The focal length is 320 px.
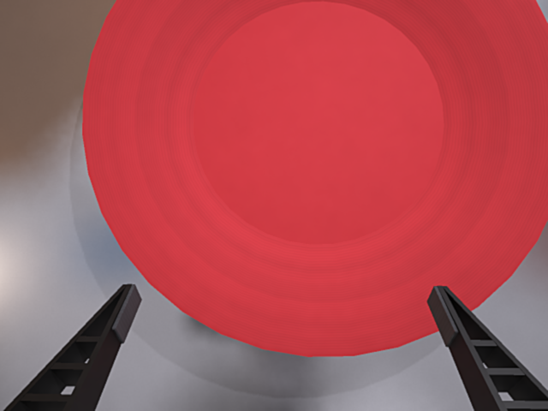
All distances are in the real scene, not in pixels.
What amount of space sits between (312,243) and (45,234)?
0.495ft

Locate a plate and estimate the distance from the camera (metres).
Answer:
(320, 159), 0.175 metres

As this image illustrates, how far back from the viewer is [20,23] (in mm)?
191

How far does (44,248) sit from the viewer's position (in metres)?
0.179

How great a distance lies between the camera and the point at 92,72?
0.163 metres

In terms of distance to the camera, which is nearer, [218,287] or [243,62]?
[218,287]

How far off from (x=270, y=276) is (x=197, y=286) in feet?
0.121

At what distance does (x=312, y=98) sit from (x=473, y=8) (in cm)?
9.7

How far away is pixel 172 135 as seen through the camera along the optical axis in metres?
0.175

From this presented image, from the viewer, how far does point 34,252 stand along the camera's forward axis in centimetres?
17.9

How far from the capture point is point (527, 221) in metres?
0.153

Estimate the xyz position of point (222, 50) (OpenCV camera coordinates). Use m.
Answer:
(-0.030, -0.089, 0.182)

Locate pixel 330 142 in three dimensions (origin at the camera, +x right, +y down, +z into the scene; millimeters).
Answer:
(31, -35, 176)

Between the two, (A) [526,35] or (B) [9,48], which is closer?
(A) [526,35]

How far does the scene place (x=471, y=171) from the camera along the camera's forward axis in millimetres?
167

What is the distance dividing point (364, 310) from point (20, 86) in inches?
9.12

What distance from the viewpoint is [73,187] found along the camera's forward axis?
0.596 ft
